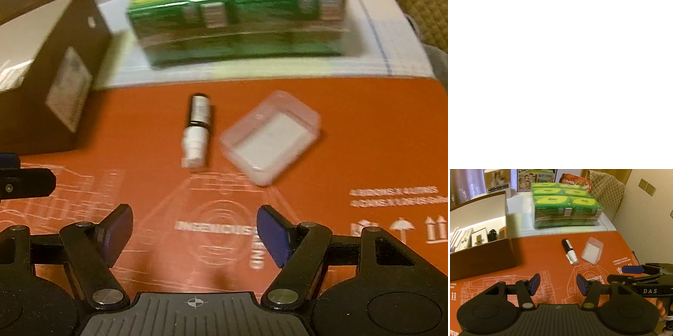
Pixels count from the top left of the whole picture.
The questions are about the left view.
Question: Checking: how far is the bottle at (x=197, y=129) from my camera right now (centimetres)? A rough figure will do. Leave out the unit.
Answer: 30

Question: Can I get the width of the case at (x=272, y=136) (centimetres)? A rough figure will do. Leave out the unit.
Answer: 9

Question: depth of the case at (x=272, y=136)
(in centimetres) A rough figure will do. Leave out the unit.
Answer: 30

